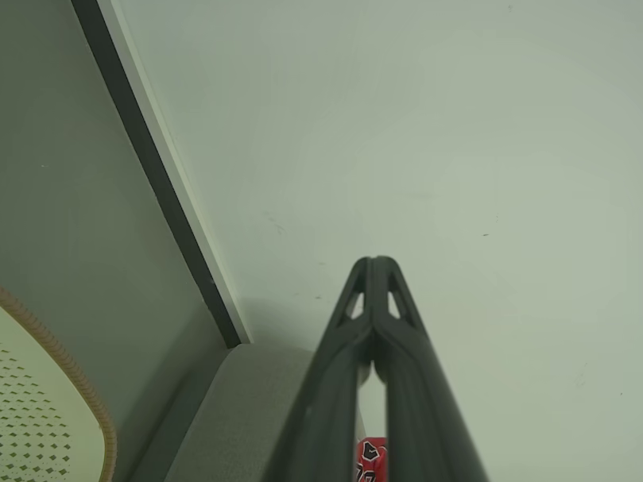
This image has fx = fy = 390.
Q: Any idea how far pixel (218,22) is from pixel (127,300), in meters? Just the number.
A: 0.460
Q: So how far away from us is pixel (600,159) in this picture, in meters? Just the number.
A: 0.517
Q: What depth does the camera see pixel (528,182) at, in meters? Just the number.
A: 0.591
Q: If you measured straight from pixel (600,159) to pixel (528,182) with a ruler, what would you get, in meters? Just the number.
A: 0.107
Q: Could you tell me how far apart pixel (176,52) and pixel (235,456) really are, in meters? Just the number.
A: 0.610
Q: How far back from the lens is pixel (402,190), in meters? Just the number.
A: 0.637
